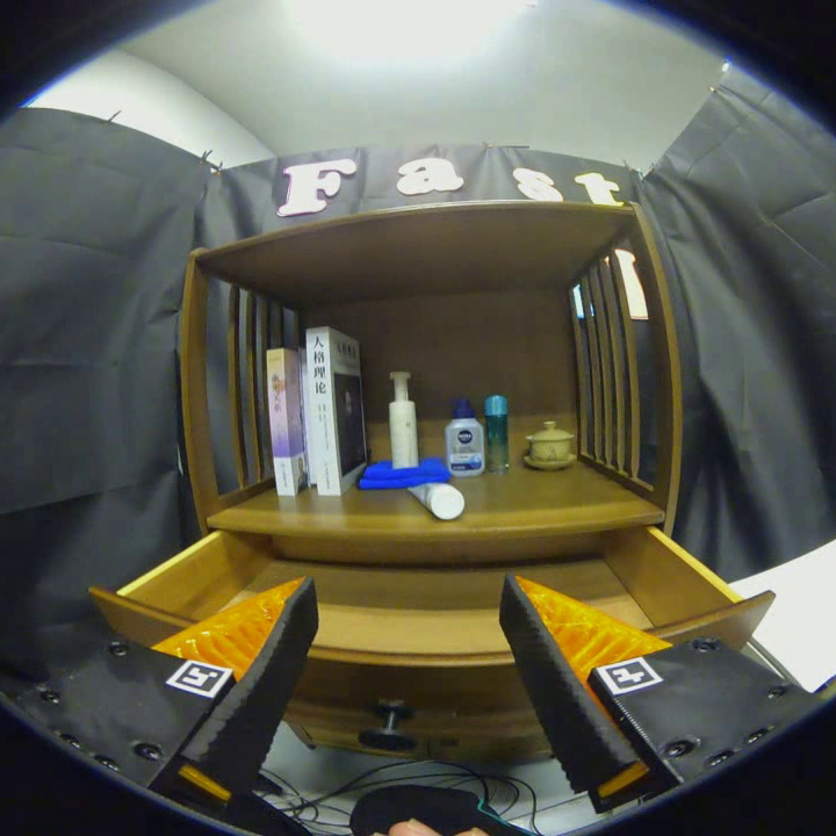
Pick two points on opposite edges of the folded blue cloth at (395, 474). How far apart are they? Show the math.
Real size ~ 13.7 cm
Endpoints: (361, 476), (449, 471)
Size in pixels = sqrt((449 - 361)**2 + (476 - 471)**2) = 88 px
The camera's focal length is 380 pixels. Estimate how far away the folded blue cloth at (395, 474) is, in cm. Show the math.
Depth = focal length * real size / size in pixels = 380 * 13.7 / 88 = 59.2 cm
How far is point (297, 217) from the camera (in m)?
0.874
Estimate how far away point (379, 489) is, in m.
0.558
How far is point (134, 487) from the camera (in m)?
0.771
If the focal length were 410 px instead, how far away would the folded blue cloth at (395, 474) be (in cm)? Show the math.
Depth = focal length * real size / size in pixels = 410 * 13.7 / 88 = 63.8 cm
